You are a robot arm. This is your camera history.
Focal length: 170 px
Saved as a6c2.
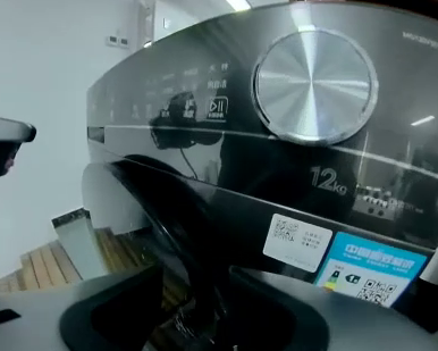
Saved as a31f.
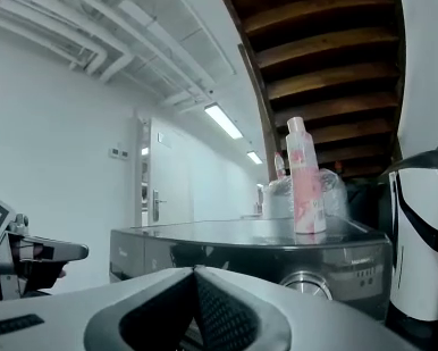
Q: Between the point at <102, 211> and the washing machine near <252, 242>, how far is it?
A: about 1508 mm
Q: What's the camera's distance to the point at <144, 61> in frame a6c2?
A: about 154 mm
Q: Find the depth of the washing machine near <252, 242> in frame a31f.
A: about 224 mm
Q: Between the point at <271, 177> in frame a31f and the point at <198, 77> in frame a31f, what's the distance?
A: about 1396 mm
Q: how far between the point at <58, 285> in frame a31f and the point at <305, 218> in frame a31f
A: about 1585 mm
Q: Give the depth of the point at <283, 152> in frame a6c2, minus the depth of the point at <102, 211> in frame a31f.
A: -1173 mm
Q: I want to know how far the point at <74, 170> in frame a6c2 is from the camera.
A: about 1079 mm
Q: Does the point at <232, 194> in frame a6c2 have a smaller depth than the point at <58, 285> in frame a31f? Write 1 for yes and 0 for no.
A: 1
